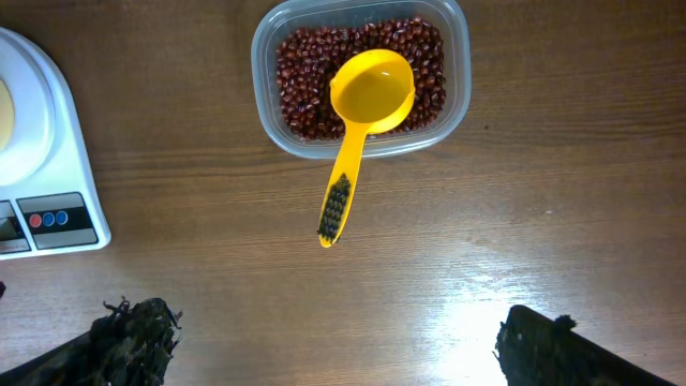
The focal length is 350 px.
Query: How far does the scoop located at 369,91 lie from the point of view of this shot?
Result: 27.4 cm.
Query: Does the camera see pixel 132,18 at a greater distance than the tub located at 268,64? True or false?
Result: True
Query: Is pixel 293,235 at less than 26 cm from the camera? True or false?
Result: False
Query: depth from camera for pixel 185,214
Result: I'd say 35.9 cm.
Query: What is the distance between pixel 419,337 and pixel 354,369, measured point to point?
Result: Estimated: 8.1 cm.
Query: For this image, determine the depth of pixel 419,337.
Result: 37.2 cm or so.
